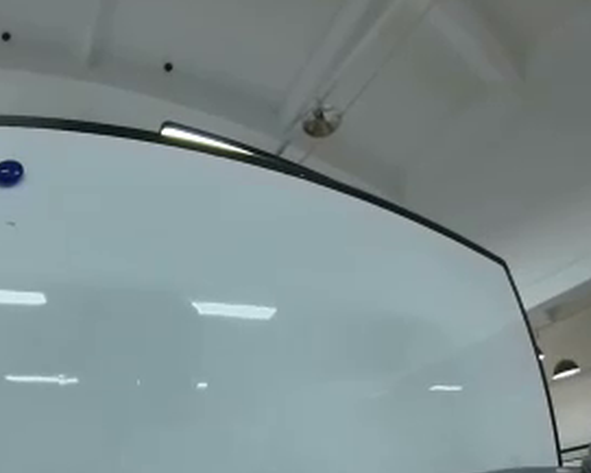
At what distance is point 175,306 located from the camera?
25.0cm

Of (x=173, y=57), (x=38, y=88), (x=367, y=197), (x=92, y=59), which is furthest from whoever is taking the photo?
(x=173, y=57)

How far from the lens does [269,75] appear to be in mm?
2550

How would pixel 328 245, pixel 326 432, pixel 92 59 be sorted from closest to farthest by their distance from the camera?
pixel 326 432 < pixel 328 245 < pixel 92 59

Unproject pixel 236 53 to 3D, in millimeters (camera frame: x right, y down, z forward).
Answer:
(-330, -1303, 2359)

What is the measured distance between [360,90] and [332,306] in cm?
242.7

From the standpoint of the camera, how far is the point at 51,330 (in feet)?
0.597

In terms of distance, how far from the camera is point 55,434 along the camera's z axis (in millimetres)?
140

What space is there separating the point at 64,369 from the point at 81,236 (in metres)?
0.122

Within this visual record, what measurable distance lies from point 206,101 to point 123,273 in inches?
97.66

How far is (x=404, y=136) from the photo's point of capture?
2.866m

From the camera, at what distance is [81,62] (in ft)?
6.330

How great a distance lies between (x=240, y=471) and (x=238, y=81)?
8.833 feet

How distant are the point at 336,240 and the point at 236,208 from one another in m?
0.131

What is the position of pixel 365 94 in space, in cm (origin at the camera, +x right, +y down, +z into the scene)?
(51.4, -99.9, 251.5)

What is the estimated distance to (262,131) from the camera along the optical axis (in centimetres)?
269.3

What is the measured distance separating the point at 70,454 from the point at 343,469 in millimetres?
221

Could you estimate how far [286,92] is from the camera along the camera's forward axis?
2.694 metres

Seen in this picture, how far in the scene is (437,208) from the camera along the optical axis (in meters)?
3.264

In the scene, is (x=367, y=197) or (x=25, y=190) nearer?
(x=25, y=190)

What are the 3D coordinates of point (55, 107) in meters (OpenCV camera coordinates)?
(-1.465, -0.983, 1.876)

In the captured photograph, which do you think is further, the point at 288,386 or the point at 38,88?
the point at 38,88

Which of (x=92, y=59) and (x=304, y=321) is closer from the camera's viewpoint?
(x=304, y=321)
